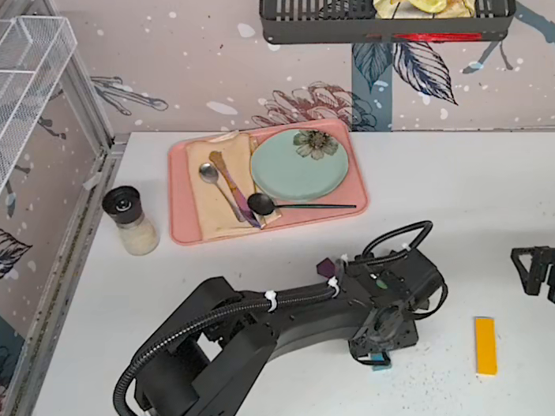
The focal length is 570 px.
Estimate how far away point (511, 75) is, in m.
1.174
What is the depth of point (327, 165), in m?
1.156
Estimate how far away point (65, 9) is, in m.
1.044
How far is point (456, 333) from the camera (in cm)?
94.7
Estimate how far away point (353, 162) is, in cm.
117.1
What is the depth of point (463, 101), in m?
1.219
